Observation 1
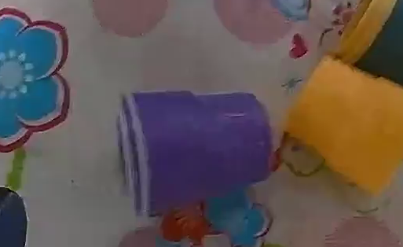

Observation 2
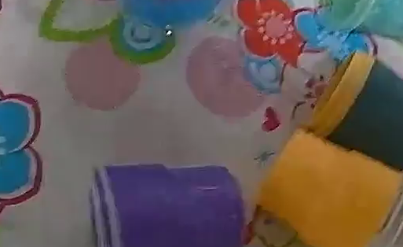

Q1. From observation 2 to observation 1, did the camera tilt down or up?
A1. Down.

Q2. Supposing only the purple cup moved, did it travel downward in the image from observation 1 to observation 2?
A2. Yes.

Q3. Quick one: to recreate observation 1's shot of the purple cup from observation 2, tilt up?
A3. No.

